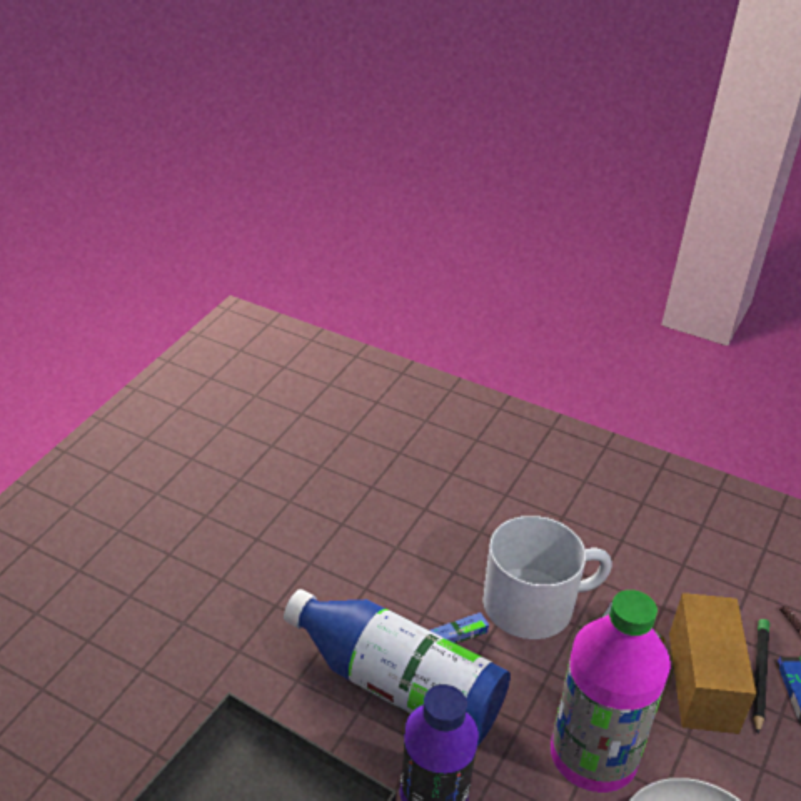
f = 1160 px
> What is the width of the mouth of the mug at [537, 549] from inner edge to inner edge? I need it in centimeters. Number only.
7.7
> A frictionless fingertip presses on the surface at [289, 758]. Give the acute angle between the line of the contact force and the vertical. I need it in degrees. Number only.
0
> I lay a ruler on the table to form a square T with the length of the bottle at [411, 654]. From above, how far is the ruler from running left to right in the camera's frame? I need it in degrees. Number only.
62
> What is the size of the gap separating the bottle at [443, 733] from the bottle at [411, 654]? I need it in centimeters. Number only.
1.2
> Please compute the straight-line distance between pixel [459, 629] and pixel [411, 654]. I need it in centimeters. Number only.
9.6
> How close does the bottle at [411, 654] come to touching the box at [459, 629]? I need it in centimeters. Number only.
2.0
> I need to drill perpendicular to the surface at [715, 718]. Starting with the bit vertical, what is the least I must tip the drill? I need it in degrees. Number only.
90
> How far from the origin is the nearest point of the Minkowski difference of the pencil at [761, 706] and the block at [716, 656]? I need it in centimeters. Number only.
1.1
